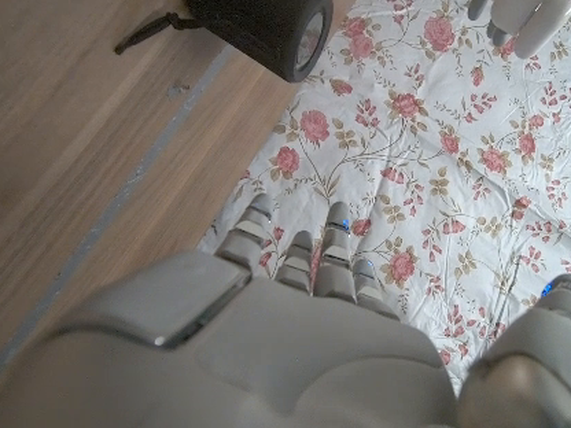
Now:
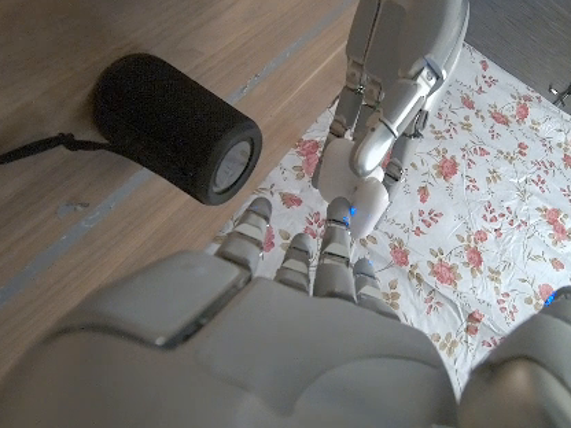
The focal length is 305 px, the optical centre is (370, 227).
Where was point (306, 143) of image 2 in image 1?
[352, 22]
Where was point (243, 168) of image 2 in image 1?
[316, 43]
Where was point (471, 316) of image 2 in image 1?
[518, 202]
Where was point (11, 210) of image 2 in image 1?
[141, 90]
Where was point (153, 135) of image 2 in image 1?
[241, 9]
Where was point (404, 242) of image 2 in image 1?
[454, 129]
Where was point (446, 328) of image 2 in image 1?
[492, 213]
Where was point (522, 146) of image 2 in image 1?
out of view
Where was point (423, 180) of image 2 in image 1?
[478, 59]
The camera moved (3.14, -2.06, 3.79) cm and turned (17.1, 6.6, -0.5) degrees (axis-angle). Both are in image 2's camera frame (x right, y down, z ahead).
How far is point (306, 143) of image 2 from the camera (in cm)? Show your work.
Match in image 1: (352, 22)
Lens distortion: small, but non-square pixels can throw off triangulation
Estimated depth: about 73.1 cm
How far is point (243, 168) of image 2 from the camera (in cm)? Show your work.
Match in image 1: (316, 43)
Lens distortion: small, but non-square pixels can throw off triangulation
Estimated depth: about 28.6 cm
